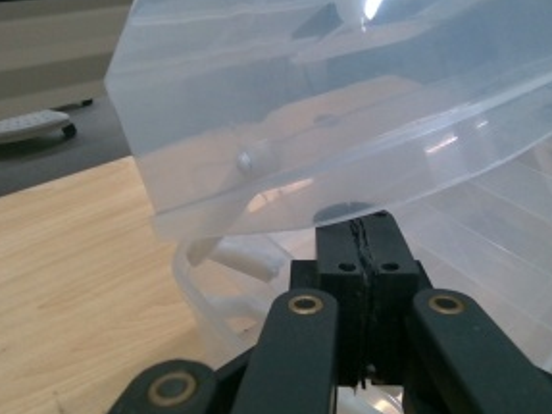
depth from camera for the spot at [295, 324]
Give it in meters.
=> 0.067
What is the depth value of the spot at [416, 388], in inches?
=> 2.8
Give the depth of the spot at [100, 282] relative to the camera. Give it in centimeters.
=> 34.8
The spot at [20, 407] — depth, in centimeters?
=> 26.5
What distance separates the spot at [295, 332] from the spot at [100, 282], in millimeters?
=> 321
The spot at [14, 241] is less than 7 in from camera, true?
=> no
